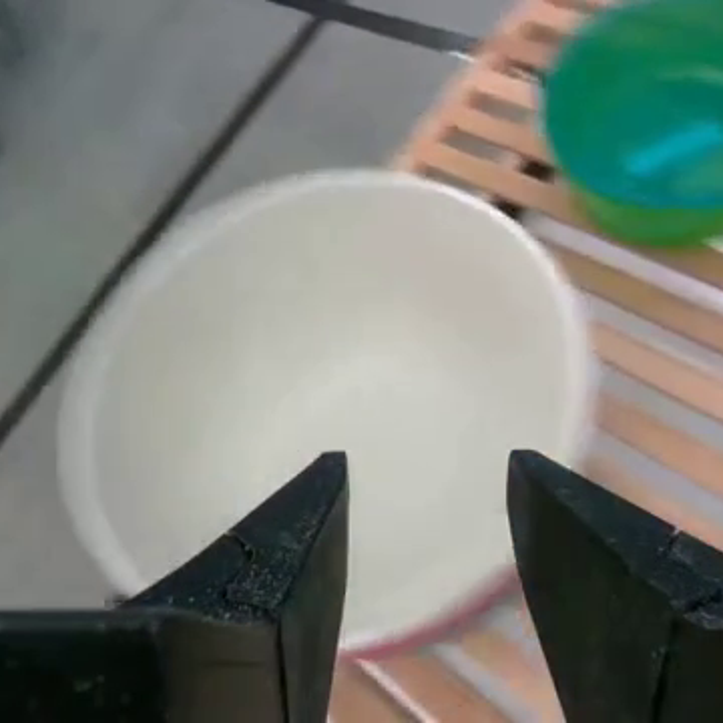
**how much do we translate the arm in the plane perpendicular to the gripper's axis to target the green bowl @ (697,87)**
The move is 14.7 centimetres right and 7.7 centimetres up.

